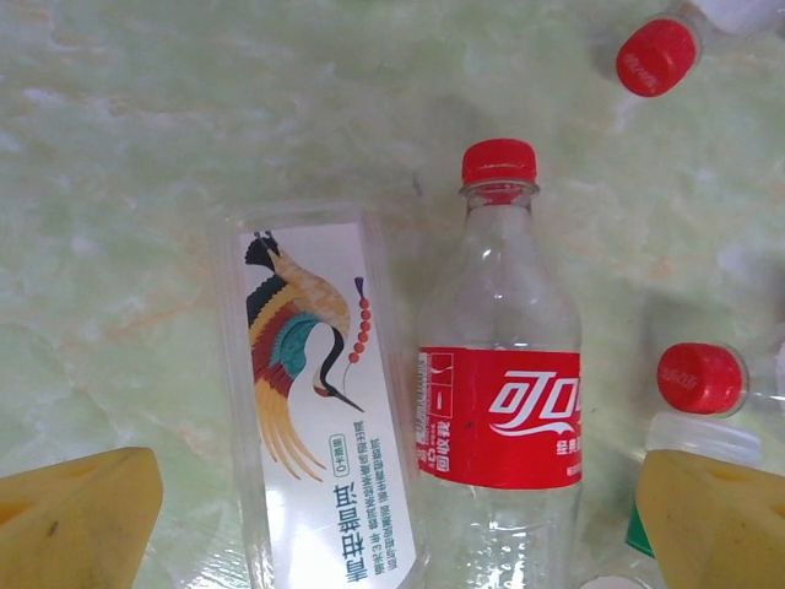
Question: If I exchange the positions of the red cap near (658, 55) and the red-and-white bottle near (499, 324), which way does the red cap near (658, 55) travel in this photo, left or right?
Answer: left

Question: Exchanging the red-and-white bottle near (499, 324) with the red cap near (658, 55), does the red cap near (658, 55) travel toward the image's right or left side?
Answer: left

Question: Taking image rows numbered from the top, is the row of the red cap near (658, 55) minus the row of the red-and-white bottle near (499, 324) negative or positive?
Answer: negative

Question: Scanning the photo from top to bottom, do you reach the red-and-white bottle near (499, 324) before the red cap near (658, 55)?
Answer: no

